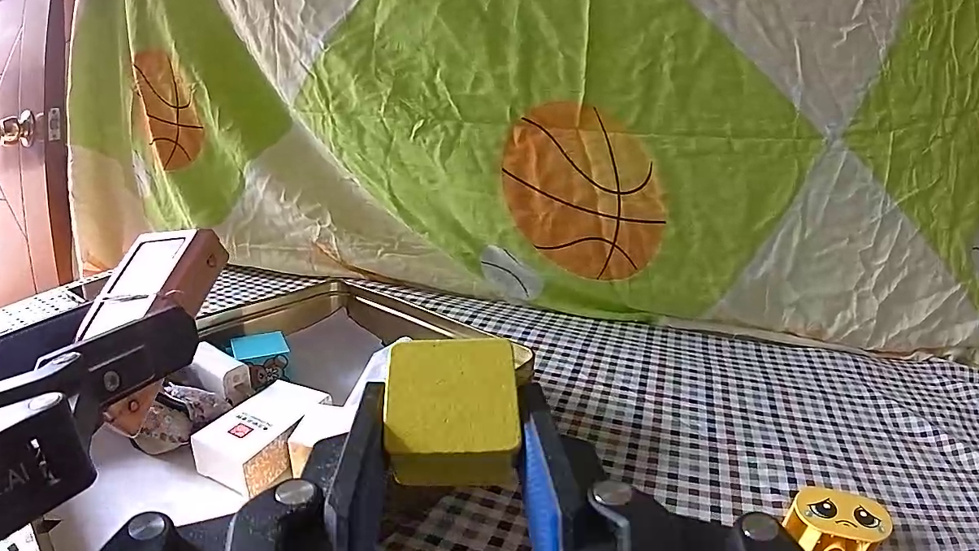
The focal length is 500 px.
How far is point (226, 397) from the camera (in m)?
0.271
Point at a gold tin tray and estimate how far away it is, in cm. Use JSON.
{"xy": [391, 318], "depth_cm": 38.6}
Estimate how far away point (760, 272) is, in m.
0.398
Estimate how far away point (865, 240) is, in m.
0.352
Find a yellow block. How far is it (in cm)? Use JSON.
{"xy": [449, 392], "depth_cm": 10.7}
